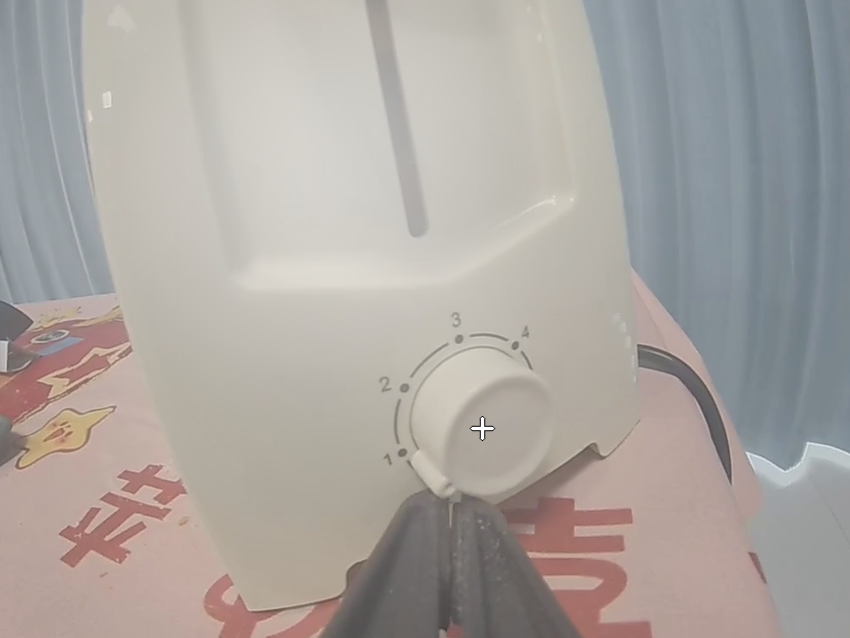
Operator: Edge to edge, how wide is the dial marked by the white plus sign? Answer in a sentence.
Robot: A grasp on the dial marked by the white plus sign requires a jaw opening of about 1.2 inches.
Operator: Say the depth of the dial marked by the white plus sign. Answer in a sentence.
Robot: From where the picture was taken, the dial marked by the white plus sign is about 3.2 inches away.
